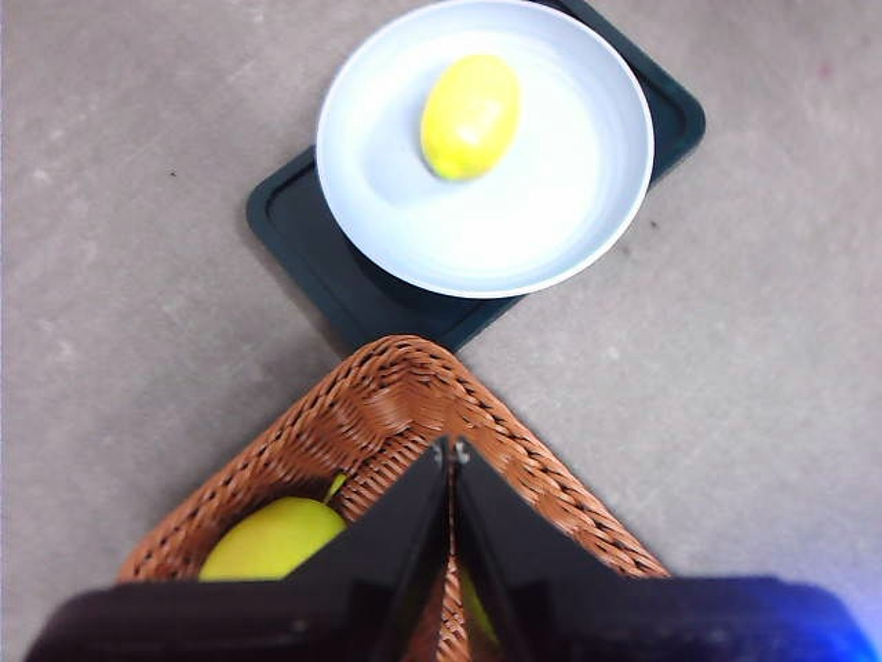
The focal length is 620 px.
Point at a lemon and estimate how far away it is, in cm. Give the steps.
Pixel: (473, 104)
Edges: (470, 55), (470, 177)
Size in the image = 177 - 55 = 122 px
Real size ≈ 6.7 cm
Distance from the camera = focal length * real size / size in the image = 620 * 6.7 / 122 = 34.0 cm
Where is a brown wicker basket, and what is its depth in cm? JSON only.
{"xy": [365, 421], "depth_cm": 34.0}
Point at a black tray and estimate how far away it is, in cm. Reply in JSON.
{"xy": [365, 302], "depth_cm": 38.7}
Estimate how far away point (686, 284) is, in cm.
38.0
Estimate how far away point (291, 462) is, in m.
0.317
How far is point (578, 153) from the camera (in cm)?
39.6
